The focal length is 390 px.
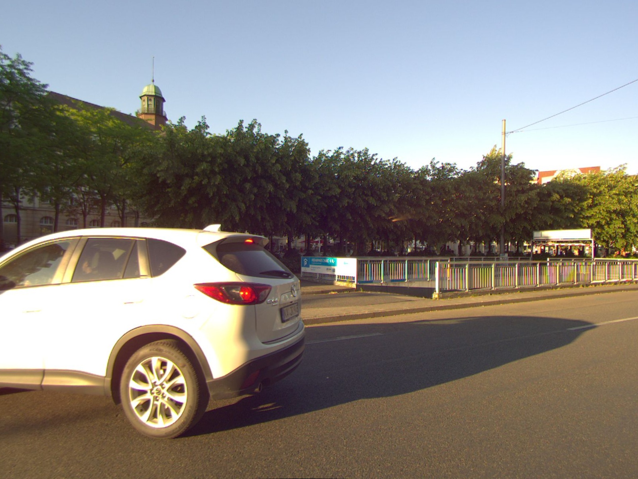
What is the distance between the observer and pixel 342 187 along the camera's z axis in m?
23.7

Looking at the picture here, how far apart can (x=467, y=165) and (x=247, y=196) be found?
2002 cm

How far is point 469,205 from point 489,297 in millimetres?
18149

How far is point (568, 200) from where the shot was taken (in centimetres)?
3123

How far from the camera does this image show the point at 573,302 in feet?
38.4

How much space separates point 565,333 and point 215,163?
1456cm

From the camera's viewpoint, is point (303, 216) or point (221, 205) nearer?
point (221, 205)

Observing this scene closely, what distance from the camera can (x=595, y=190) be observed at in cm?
3207

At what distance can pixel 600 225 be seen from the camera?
32482 millimetres

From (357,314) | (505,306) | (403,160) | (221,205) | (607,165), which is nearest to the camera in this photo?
(357,314)

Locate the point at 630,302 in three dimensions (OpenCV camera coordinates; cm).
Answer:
(908, 177, 1177)

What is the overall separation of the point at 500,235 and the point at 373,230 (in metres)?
11.0

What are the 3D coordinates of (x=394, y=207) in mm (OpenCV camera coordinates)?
(4819, -1988, 25404)

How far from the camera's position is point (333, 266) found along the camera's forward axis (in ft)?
53.4

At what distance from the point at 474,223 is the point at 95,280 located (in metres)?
28.8

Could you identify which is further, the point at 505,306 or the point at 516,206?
the point at 516,206

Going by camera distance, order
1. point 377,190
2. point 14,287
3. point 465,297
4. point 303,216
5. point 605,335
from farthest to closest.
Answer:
point 377,190, point 303,216, point 465,297, point 605,335, point 14,287

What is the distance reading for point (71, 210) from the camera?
51695mm

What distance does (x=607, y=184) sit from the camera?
33755 mm

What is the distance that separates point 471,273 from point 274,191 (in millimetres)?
10534

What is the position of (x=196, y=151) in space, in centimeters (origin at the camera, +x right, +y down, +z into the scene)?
(-533, -365, 1694)

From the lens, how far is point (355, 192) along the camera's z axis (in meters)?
24.4

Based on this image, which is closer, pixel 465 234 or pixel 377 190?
pixel 377 190
